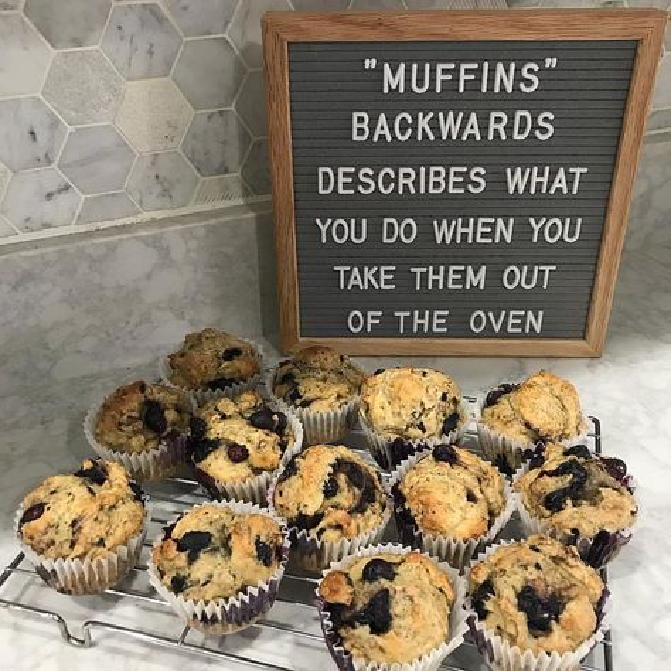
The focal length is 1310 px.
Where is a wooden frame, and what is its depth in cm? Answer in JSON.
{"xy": [462, 30], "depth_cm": 81.2}
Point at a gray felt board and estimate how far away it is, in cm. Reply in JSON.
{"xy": [334, 146], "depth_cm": 85.4}
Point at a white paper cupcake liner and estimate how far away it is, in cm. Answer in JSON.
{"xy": [232, 605], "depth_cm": 69.8}
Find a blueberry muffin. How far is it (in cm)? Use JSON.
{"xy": [537, 595], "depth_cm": 68.2}
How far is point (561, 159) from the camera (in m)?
0.86
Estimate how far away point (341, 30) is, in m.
0.81
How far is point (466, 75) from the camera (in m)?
0.83
